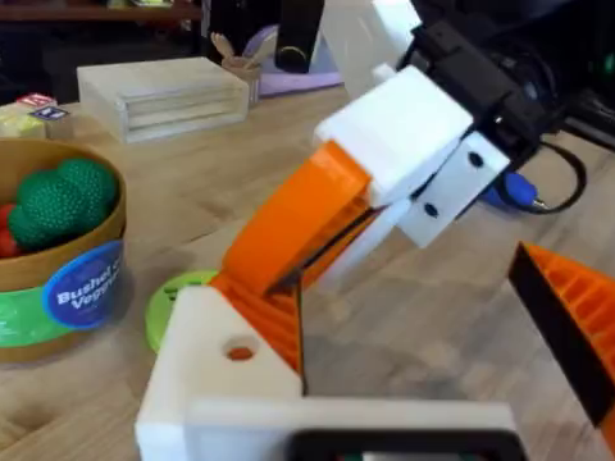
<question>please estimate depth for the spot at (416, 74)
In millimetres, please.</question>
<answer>around 180 millimetres</answer>
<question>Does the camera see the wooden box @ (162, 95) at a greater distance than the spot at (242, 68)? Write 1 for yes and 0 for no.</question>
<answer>0</answer>
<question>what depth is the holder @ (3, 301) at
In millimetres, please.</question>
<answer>around 253 millimetres</answer>
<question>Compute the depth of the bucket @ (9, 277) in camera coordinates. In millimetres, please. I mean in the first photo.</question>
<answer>around 244 millimetres</answer>
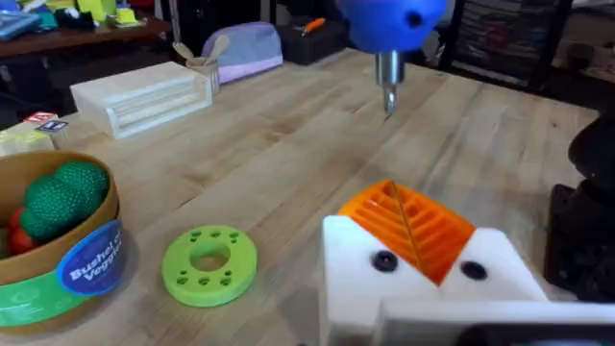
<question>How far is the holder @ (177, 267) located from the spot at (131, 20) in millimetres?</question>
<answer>around 1427 millimetres</answer>
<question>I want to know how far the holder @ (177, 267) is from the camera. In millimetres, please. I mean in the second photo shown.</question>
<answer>around 324 millimetres</answer>
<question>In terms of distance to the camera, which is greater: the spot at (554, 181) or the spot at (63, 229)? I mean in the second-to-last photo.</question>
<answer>the spot at (554, 181)</answer>
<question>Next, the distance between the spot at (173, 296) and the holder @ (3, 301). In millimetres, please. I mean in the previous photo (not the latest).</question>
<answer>around 115 millimetres</answer>
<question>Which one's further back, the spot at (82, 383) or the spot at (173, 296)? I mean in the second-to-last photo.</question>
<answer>the spot at (173, 296)</answer>
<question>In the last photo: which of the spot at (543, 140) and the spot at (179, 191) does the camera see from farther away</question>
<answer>the spot at (543, 140)</answer>
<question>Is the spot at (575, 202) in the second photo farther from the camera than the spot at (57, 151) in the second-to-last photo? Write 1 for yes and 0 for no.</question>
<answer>1</answer>
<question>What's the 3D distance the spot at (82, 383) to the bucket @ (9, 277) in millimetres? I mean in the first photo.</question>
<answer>around 93 millimetres</answer>
